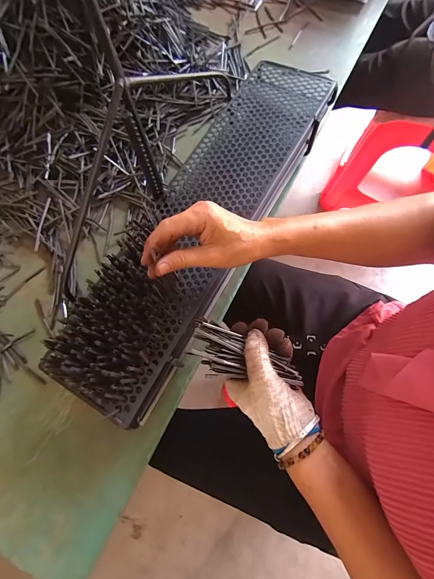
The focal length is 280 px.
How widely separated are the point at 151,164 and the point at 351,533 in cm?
45.0

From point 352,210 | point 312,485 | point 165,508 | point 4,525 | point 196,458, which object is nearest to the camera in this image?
point 312,485

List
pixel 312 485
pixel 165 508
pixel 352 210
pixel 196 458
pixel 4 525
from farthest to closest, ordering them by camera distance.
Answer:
pixel 165 508 → pixel 196 458 → pixel 4 525 → pixel 352 210 → pixel 312 485

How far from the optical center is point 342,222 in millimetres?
306

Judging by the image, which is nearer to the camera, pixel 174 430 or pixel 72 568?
pixel 72 568

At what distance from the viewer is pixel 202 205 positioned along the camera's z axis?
0.267 meters

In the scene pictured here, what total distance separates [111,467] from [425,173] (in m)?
1.548

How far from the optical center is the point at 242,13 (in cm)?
65.6

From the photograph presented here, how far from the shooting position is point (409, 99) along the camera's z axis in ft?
2.285

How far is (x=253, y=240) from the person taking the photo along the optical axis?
0.288m

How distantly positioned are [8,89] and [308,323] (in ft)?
2.189

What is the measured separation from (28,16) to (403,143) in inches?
36.56

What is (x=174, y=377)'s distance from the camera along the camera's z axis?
1.349ft

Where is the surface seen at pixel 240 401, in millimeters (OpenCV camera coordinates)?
(26, 122, 309)

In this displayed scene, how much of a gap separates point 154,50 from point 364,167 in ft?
2.393

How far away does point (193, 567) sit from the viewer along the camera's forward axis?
0.837m

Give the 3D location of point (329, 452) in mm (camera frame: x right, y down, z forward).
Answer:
(113, 164, 286)

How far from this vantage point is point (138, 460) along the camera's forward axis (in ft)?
1.259

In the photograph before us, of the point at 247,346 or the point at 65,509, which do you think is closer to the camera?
the point at 247,346

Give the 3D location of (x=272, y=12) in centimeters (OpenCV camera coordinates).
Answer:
(13.1, -65.2, 66.7)

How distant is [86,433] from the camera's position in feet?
1.302

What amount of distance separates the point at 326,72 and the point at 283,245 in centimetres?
53.8

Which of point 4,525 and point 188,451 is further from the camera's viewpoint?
point 188,451
